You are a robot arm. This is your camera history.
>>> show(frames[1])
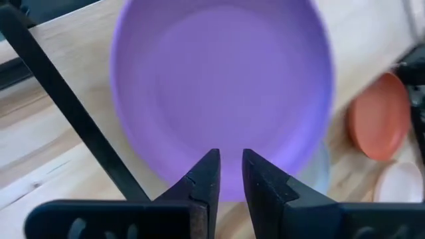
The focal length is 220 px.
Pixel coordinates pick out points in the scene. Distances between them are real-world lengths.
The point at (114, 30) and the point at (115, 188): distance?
22.2 cm.
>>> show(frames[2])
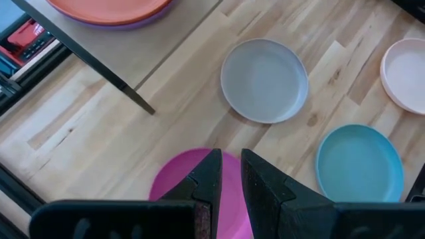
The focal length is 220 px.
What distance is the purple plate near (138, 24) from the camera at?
29.0 cm.
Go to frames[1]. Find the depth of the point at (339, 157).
47.2 cm.
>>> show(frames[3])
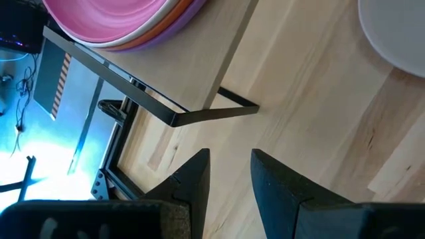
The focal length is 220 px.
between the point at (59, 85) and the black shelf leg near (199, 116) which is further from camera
The point at (59, 85).
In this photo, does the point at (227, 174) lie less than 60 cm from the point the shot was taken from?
Yes.
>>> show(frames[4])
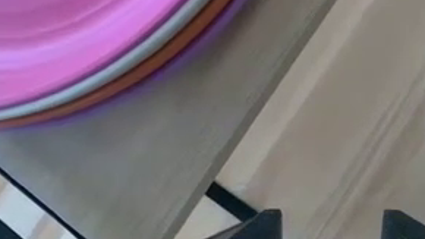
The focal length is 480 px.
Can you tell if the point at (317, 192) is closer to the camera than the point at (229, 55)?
No.
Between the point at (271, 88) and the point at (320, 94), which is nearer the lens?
The point at (271, 88).
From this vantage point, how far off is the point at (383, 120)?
28.5 cm.
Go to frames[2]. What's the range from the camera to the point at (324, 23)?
51.4 cm.
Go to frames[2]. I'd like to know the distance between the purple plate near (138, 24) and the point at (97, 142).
23.5 cm.
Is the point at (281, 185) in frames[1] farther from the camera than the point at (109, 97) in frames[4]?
No.
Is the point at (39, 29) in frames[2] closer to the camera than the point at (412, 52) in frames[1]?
No.
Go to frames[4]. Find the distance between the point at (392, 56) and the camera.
28.9 cm.
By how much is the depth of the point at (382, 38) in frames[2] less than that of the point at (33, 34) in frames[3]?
149.3 cm.
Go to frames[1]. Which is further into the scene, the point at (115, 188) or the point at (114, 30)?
The point at (115, 188).
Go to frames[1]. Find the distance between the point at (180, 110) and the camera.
17.7 cm.
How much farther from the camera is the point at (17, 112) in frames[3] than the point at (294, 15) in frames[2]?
192.8 cm.
